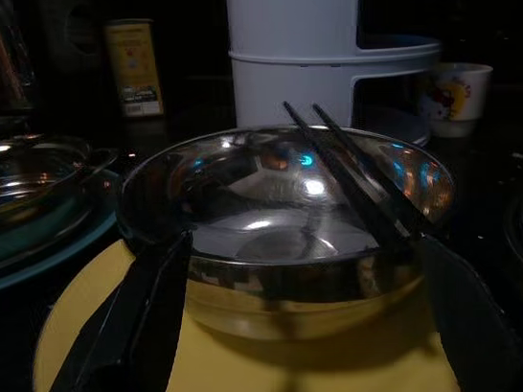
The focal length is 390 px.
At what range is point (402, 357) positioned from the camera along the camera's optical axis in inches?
6.61

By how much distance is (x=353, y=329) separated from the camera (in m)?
0.179

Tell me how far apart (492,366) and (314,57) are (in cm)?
32.4

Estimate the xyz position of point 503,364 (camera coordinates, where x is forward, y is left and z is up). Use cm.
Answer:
(6.7, -4.3, -3.0)

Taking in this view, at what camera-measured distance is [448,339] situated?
0.293 feet

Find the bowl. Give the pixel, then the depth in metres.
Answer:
[254, 203], 0.246 metres

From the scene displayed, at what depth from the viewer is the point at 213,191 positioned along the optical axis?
0.242m

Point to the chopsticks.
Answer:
(342, 177)

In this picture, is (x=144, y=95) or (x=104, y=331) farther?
(x=144, y=95)

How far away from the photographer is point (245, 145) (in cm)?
26.4

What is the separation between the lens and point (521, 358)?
63 millimetres

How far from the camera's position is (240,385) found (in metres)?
0.166

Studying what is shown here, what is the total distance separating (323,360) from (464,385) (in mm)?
99

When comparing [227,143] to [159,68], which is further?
[159,68]

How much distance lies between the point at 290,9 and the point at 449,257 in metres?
0.316

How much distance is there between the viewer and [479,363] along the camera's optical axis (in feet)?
0.246

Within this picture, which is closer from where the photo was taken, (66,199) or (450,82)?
(66,199)

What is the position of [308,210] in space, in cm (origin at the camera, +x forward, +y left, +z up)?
(24.2, -3.0, -0.9)
